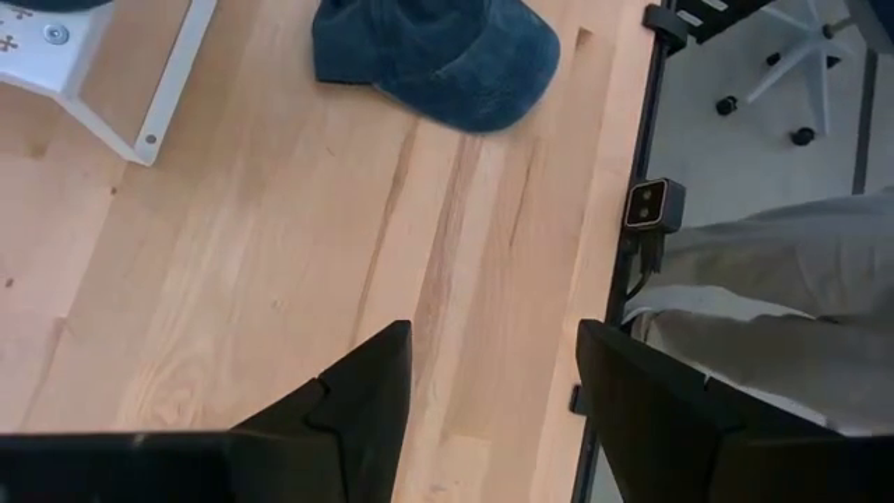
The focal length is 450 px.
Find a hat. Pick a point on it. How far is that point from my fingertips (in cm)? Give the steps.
Where the fingertips would meet: at (492, 335), depth ≈ 11.0 cm
Hat: at (454, 55), depth ≈ 36.3 cm
Ahead = object depth - fingertip depth = 36.3 - 11.0 = 25.3 cm
Right of the fingertips ≈ -0.7 cm
Down from the fingertips ≈ -18.1 cm
Total distance = √(ahead² + right² + down²) = √(25.3² + (-0.7)² + (-18.1)²) = 31.1 cm
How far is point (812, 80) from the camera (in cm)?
169.2
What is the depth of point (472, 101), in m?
0.382
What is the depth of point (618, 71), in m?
0.472
